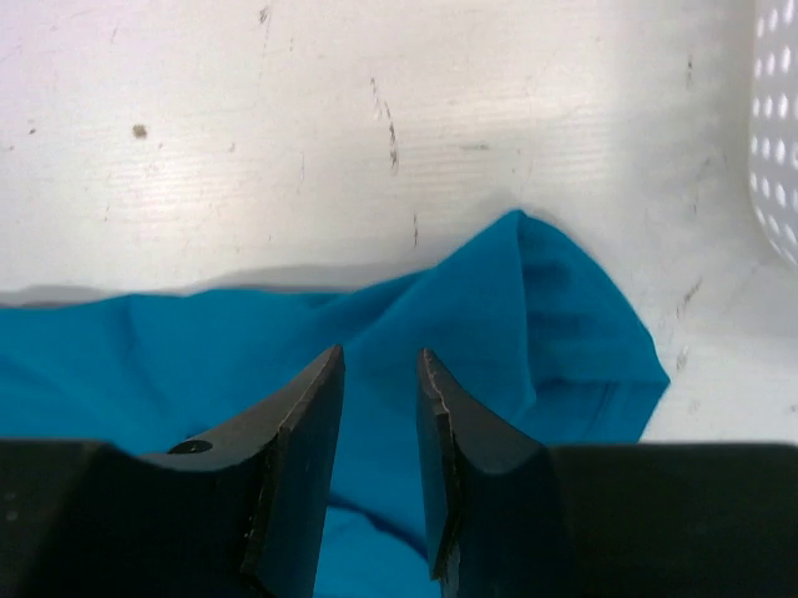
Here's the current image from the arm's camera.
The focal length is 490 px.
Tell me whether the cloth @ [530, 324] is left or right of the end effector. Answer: Right, that's it.
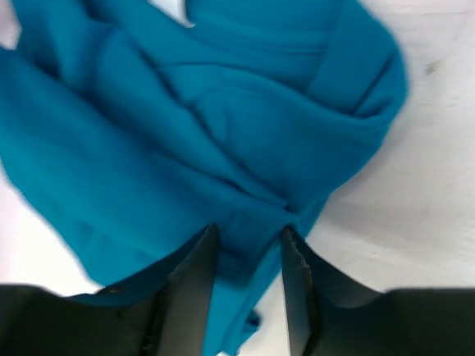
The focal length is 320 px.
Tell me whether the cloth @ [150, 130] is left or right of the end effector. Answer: Left, that's it.
